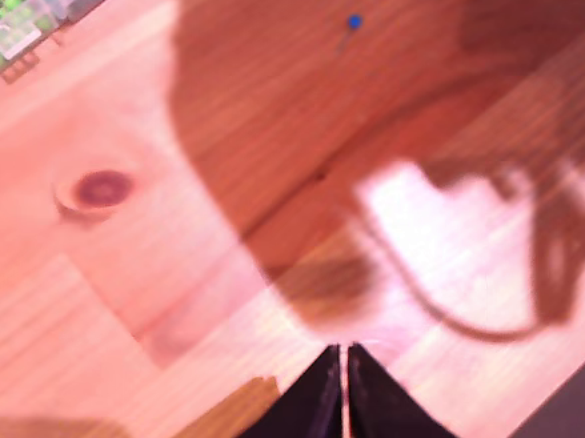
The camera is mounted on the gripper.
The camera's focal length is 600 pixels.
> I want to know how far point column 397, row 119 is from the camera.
About 201 millimeters
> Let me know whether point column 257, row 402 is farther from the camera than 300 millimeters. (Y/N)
N
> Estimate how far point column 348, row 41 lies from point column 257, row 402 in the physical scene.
About 121 millimeters
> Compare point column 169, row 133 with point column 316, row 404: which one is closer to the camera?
Point column 316, row 404
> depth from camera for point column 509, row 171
About 203 millimeters
